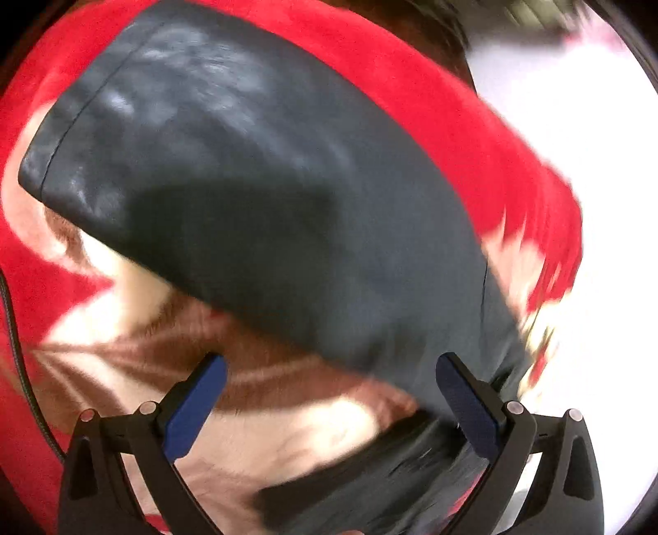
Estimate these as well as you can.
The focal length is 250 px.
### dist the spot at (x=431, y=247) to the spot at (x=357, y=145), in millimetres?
Estimated: 91 mm.

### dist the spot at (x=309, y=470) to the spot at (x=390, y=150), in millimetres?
Estimated: 261 mm.

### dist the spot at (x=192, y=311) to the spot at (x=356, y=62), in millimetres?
Estimated: 202 mm.

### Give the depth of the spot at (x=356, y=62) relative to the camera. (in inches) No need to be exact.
About 5 in.

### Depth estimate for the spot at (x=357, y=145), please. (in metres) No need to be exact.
It's roughly 0.14 m from the lens.

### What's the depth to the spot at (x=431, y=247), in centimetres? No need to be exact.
Close to 18 cm.

